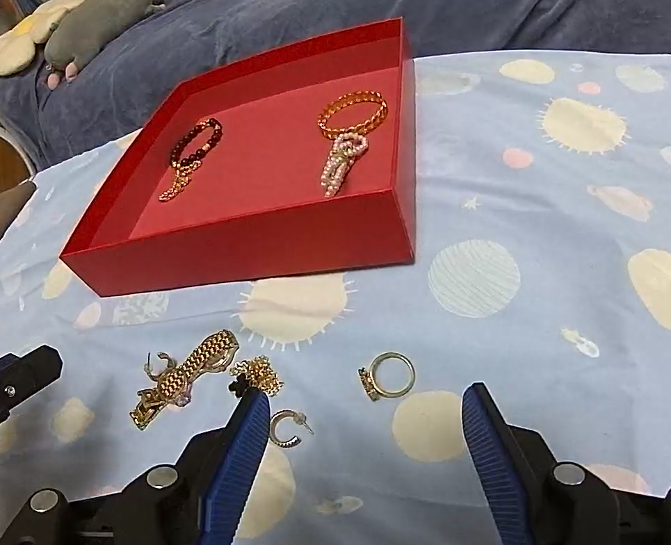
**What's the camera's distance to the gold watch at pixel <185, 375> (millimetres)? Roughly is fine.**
222

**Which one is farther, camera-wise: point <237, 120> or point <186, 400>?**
point <237, 120>

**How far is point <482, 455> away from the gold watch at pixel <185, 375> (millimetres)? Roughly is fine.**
175

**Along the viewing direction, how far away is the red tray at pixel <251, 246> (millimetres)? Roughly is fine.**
224

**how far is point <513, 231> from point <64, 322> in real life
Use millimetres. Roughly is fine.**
328

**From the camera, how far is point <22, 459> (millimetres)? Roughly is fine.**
220

